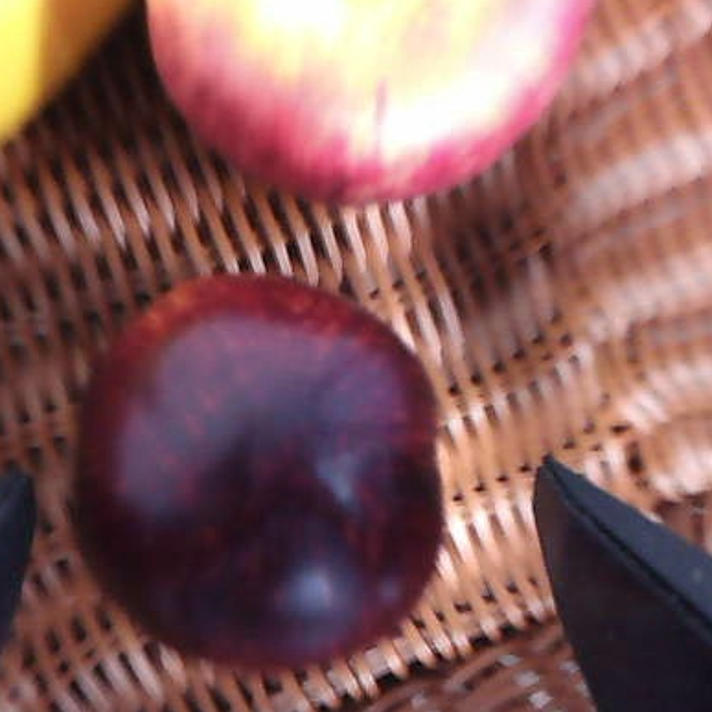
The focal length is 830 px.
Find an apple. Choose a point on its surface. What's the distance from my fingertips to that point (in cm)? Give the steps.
Where the fingertips would meet: at (294, 488), depth ≈ 12.3 cm
Apple: at (370, 10), depth ≈ 11.6 cm
Ahead = object depth − fingertip depth = 11.6 − 12.3 = -0.7 cm
Right of the fingertips ≈ 1.0 cm
Down from the fingertips ≈ -6.8 cm
Straight-line distance = √(ahead² + right² + down²) = √((-0.7)² + 1.0² + (-6.8)²) = 6.9 cm
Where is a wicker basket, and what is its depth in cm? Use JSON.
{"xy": [631, 304], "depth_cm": 16.4}
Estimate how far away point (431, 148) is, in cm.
11.8
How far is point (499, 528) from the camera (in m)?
0.175
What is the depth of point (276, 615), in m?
0.110
